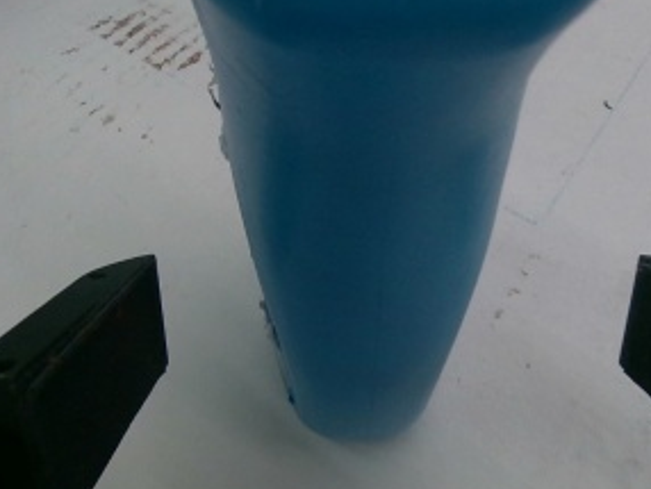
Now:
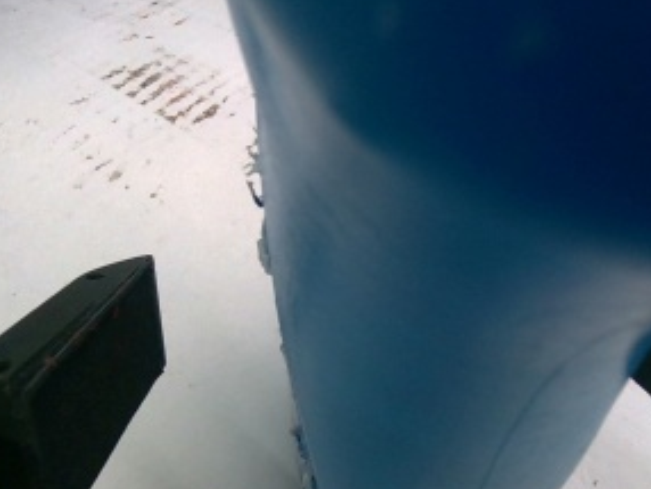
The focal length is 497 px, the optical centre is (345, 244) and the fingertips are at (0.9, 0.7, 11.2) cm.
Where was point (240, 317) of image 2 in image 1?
[226, 258]
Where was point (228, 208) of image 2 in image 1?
[212, 146]
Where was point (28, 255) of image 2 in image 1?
[34, 192]
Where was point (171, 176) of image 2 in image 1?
[160, 118]
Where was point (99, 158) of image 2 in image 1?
[92, 103]
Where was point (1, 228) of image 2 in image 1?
[7, 169]
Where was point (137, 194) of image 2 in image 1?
[129, 135]
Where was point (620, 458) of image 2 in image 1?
[551, 346]
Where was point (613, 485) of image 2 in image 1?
[543, 367]
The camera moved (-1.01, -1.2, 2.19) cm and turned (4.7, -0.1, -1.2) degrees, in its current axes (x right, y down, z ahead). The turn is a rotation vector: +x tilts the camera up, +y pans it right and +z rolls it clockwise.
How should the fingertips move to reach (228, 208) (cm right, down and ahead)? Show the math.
Same point in image 1: (212, 146)
Lens distortion: small
Without the rotation = (212, 146) rotated by (-4.7, 0.1, 1.2) degrees = (216, 185)
Shift in y = 185 − 208 = -23 px
Pixels from centre = 185 − 244 = -59 px
Depth = (focal length × move down − pixels from centre × move ahead) / shift = (497 × (-1.2) − (-59) × 2.19) / (-23) = (-596.4 − (-129.21)) / (-23) = -467.19 / (-23) = 20.3 cm
Right of the camera = (x − centre x) × depth / focal length = (228 − 345) × 20.3 / 497 = -4.8 cm
Down from the camera = (y − centre y) × depth / focal length = (208 − 244) × 20.3 / 497 = -1.5 cm
From the fingertips = (right, down, depth) − fingertips = (-4.8, -1.5, 20.3) − (0.9, 0.7, 11.2) = (-5.7, -2.2, 9.1) cm
Would closing now pinch that exact spot? no
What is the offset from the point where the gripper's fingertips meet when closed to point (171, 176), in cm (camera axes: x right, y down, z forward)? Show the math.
Same point in image 1: (160, 118)
Lens distortion: small
Without the rotation = (160, 118) rotated by (-4.7, 0.1, 1.2) degrees = (166, 157)
Shift in y = 157 − 176 = -19 px
Pixels from centre = 157 − 244 = -87 px
Depth = (focal length × move down − pixels from centre × move ahead) / shift = (497 × (-1.2) − (-87) × 2.19) / (-19) = (-596.4 − (-190.53)) / (-19) = -405.87 / (-19) = 21.4 cm
Right of the camera = (x − centre x) × depth / focal length = (171 − 345) × 21.4 / 497 = -7.5 cm
Down from the camera = (y − centre y) × depth / focal length = (176 − 244) × 21.4 / 497 = -2.9 cm
From the fingertips = (right, down, depth) − fingertips = (-7.5, -2.9, 21.4) − (0.9, 0.7, 11.2) = (-8.4, -3.6, 10.2) cm
Would closing now pinch that exact spot? no
